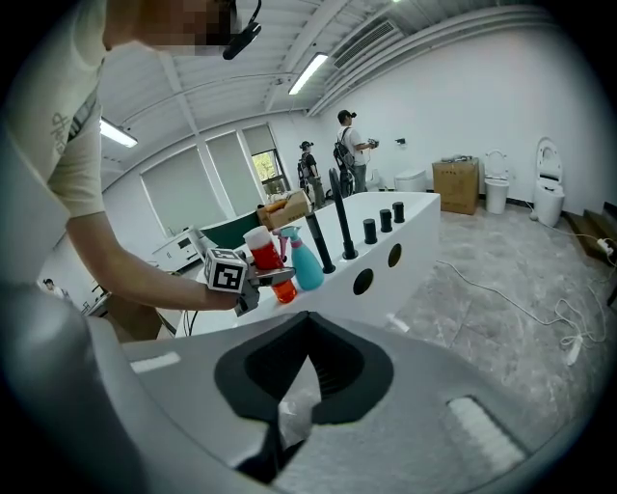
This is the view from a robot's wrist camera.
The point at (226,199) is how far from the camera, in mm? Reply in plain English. The camera is separated from the point at (226,199) by 3070 millimetres.
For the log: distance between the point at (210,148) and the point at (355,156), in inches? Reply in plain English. distance from the point at (210,148) to the point at (355,156) is roughly 123.1 inches
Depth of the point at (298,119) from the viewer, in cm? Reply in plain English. Seen from the camera, the point at (298,119) lies at a depth of 312.3 centimetres.
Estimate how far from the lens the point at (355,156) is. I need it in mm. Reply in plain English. The camera sees the point at (355,156) at a depth of 1842 millimetres.
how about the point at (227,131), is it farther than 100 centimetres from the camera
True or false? True.
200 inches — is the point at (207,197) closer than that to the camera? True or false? True.
